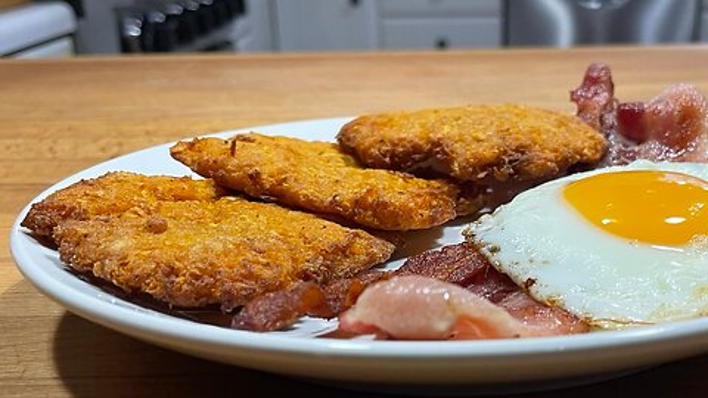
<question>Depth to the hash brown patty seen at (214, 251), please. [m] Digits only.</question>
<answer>0.380</answer>
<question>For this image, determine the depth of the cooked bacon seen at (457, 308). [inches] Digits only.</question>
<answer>13.2</answer>
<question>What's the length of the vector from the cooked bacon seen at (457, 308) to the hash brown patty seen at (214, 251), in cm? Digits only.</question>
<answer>8.0</answer>
